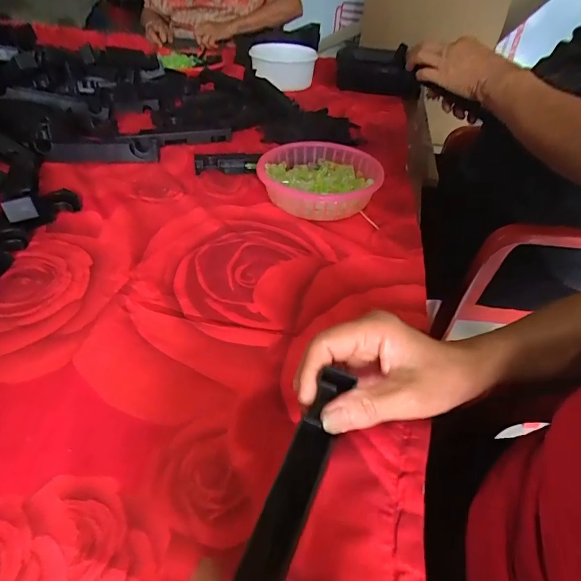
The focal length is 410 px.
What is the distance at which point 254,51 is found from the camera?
3.063 feet

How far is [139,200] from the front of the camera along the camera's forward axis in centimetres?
55.8

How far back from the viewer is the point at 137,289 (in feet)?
1.384

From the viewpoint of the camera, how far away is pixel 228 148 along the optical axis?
67.3 cm

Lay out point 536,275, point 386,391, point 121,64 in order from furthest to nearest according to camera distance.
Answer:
point 121,64
point 536,275
point 386,391

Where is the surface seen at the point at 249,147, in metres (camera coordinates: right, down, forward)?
(-0.069, -0.241, 0.692)

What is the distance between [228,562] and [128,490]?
84 millimetres

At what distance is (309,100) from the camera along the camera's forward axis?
963 millimetres

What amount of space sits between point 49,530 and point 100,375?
4.58 inches

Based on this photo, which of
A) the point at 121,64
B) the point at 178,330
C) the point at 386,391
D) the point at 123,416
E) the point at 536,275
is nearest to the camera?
the point at 386,391

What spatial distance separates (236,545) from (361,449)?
10.6cm

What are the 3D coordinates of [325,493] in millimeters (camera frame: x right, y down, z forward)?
(24, 139, 281)

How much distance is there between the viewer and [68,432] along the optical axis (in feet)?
0.994

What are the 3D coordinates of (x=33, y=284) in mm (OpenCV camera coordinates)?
(-266, -6, 424)

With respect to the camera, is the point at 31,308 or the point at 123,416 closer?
the point at 123,416

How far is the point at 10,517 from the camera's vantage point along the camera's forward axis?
0.259 m

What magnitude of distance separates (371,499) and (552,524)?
0.341ft

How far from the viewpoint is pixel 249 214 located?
0.547 metres

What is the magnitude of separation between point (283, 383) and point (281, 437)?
0.164 feet

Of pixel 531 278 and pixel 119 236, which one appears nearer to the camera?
pixel 119 236

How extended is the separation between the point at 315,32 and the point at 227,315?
3.350 ft

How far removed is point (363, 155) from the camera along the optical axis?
1.960 ft

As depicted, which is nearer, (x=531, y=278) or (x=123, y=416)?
(x=123, y=416)
